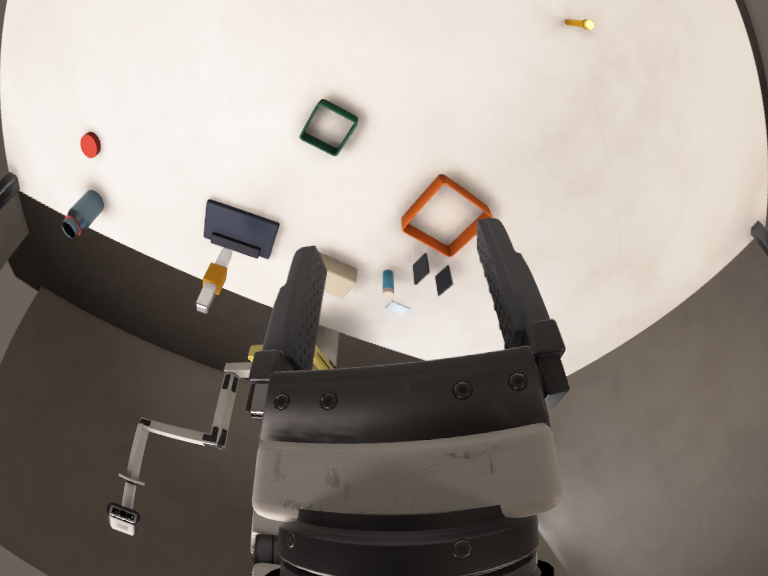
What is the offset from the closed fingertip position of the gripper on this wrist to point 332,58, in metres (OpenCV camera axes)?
(-0.070, -0.269, 0.167)

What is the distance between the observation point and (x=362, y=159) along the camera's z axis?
410 mm

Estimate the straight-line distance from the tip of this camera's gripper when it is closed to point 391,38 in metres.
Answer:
0.322

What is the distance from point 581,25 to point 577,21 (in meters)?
0.010

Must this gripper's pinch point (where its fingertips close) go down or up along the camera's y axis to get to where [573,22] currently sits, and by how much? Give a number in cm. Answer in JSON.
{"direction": "up", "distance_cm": 31.1}

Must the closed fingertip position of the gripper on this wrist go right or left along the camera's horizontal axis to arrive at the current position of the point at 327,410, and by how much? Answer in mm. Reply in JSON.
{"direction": "left", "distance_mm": 19}

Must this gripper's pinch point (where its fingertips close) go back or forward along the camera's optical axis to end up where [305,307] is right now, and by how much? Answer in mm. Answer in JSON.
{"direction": "back", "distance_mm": 20}

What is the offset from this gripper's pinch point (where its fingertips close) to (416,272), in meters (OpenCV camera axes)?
(0.052, -0.009, 0.404)

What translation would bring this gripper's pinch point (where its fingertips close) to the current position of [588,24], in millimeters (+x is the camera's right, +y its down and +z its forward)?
(232, -289, 65)

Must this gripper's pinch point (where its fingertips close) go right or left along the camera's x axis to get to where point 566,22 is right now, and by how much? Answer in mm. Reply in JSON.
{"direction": "right", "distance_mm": 230}

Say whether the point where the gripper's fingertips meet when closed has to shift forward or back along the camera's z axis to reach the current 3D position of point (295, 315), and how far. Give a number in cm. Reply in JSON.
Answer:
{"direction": "back", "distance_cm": 2.6}

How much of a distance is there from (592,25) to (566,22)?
1.96 inches

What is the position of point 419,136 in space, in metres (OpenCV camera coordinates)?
(0.050, -0.212, 0.382)

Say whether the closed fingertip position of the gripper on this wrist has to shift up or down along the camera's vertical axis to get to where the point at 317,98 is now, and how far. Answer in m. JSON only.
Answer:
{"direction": "up", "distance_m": 0.233}

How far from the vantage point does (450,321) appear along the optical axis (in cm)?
71.4

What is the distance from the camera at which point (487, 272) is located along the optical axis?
110mm

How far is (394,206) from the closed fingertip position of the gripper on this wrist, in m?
0.362

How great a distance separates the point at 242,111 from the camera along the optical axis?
1.115 ft

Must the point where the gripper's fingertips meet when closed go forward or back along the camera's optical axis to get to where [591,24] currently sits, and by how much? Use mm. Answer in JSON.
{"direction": "forward", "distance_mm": 63}
